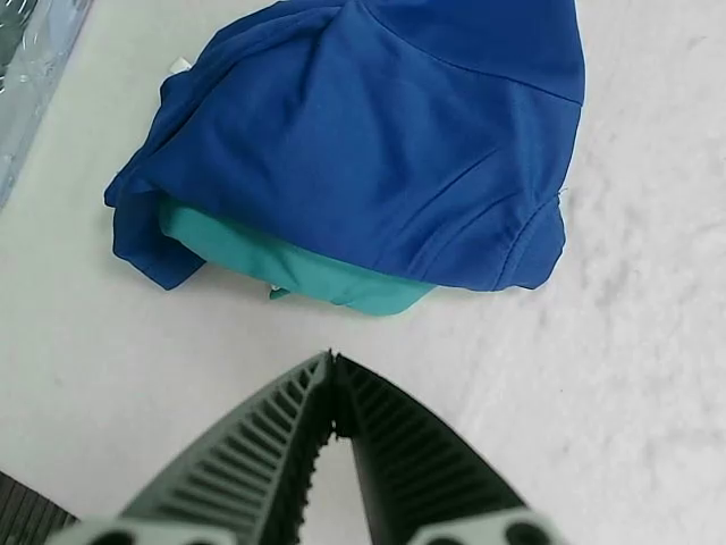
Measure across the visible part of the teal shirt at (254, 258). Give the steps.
Actual size ≈ 13.8 cm
Opposite edges: (158, 226), (405, 309)
Size in pixels = √((405 − 158)² + (309 − 226)²) = 261 px
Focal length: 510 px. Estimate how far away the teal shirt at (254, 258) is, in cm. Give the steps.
Distance from the camera = focal length × actual size / size in pixels = 510 × 13.8 / 261 = 27.0 cm
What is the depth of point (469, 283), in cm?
26.6
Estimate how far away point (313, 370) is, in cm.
12.5
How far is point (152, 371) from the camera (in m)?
0.327
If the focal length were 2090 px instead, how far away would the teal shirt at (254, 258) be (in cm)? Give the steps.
Distance from the camera = focal length × actual size / size in pixels = 2090 × 13.8 / 261 = 110.5 cm
